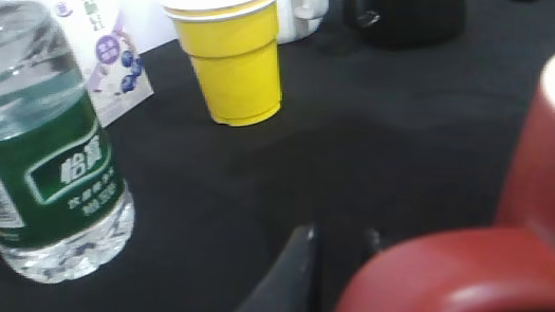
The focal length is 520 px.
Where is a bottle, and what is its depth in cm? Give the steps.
Location: (61, 205)
Opposite edges: (62, 33), (62, 280)
Apparent size = 280 - 33 = 247 px
Actual size: about 10.7 cm
Depth = focal length * actual size / apparent size = 520 * 10.7 / 247 = 22.5 cm
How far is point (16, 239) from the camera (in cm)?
21.4
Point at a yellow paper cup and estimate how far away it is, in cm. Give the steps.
Location: (224, 13)
Opposite edges: (184, 50), (276, 45)
Apparent size = sqrt((276 - 184)^2 + (50 - 45)^2) = 92 px
Actual size: about 5.5 cm
Depth = focal length * actual size / apparent size = 520 * 5.5 / 92 = 31.1 cm
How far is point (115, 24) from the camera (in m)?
0.344
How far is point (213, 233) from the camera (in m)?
0.246
